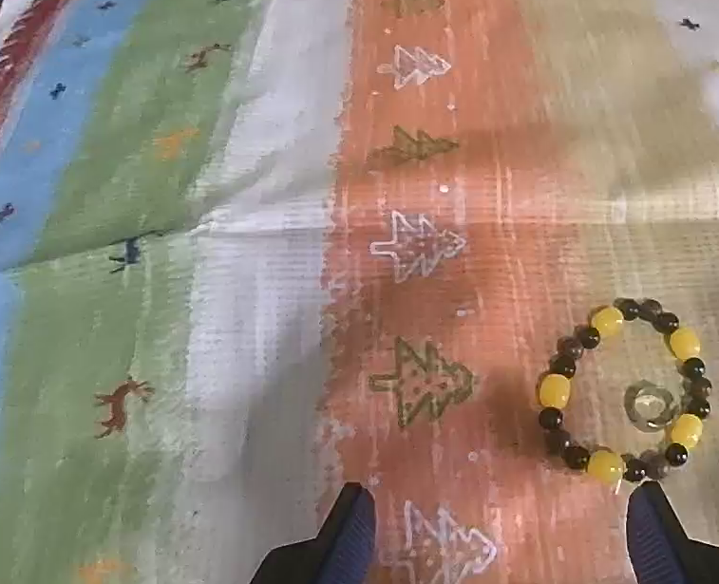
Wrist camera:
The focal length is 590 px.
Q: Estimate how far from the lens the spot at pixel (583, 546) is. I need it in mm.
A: approximately 191 mm
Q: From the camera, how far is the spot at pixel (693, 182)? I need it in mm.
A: approximately 258 mm
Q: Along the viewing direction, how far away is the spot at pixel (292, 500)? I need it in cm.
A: approximately 21.3 cm
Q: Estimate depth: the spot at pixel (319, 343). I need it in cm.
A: approximately 24.8 cm
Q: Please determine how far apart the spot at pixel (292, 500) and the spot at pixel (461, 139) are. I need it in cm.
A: approximately 19.6 cm
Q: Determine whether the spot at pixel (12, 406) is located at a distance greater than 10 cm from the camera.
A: yes
